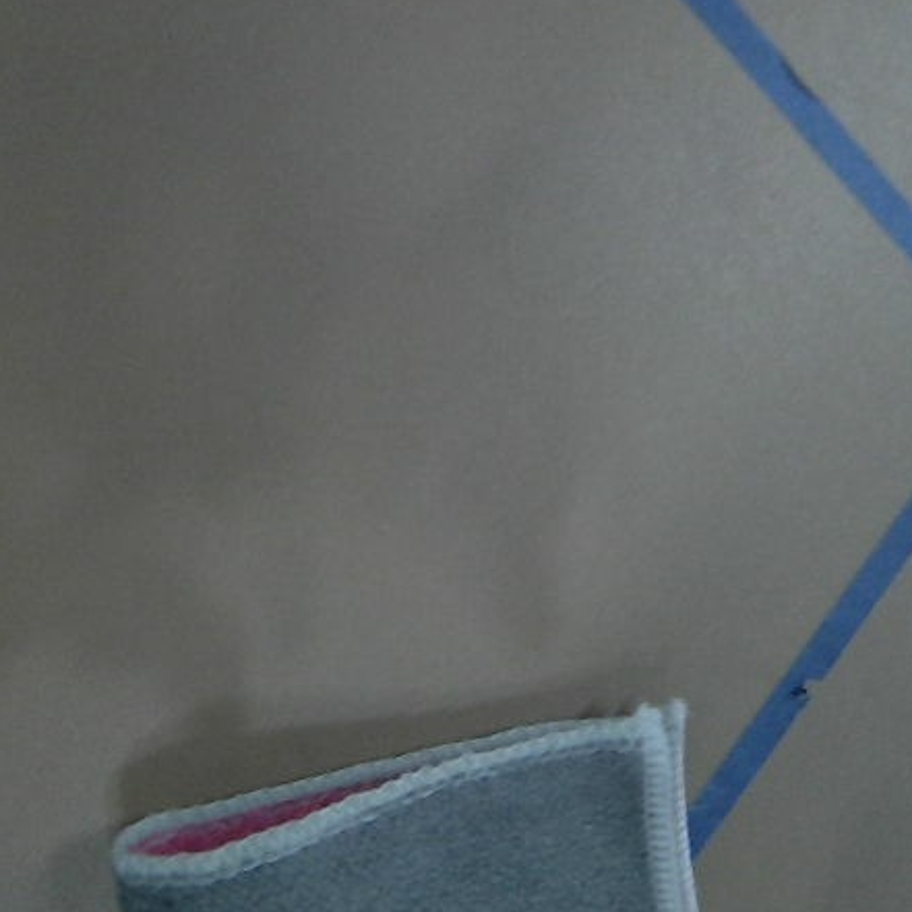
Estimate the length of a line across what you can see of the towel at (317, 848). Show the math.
True size ~ 12.3 cm
Edges: (115, 861), (682, 825)
Size in pixels = sqrt((682 - 115)**2 + (861 - 825)**2) = 568 px
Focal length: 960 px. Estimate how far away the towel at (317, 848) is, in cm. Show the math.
Depth = focal length * true size / size in pixels = 960 * 12.3 / 568 = 20.8 cm
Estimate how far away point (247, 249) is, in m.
0.191
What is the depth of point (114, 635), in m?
0.188
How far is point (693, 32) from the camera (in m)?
0.216
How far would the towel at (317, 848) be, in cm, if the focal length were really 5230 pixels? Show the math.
Depth = focal length * true size / size in pixels = 5230 * 12.3 / 568 = 113.3 cm
